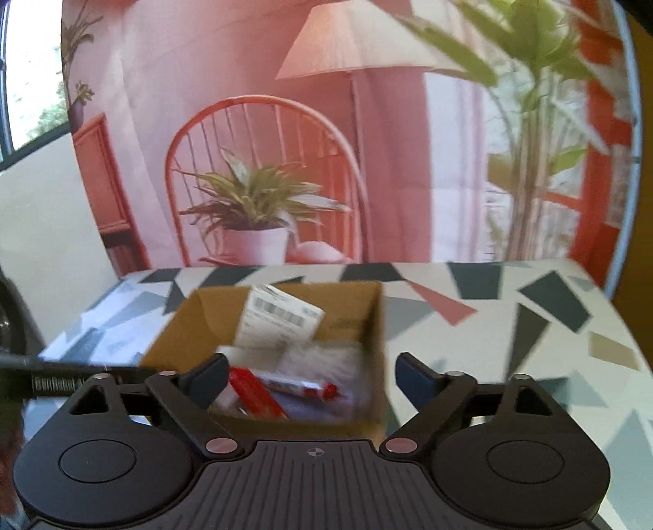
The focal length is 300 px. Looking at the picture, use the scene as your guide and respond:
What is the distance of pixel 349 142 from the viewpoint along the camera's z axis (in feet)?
1.45

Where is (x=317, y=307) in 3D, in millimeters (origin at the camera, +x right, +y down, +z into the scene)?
(6, 22, 309)

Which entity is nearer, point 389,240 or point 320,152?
point 320,152

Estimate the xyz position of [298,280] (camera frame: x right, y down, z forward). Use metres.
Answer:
(-0.022, -0.009, 0.531)

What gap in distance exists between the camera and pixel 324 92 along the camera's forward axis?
0.40 m

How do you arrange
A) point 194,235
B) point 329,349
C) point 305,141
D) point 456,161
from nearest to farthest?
point 329,349 → point 456,161 → point 305,141 → point 194,235

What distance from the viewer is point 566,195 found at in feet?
1.20

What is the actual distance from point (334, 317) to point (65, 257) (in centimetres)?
136.5

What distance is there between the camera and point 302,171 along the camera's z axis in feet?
1.61

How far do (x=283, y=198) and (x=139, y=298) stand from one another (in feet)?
1.18

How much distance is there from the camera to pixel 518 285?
404mm

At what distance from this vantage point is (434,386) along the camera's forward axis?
93mm

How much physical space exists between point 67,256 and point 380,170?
1353 mm

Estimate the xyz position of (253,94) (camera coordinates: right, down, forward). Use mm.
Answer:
(-97, -317, 429)

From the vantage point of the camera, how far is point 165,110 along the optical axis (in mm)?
479

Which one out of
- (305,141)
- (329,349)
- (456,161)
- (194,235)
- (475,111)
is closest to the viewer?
(329,349)

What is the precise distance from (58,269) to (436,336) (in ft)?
4.91

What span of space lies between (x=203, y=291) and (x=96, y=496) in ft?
1.01

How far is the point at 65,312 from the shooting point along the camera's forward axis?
111.9cm

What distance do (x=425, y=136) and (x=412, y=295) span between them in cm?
24.6

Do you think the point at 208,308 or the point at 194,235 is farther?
the point at 194,235

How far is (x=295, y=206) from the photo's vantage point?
530mm

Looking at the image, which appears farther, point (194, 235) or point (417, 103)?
point (194, 235)
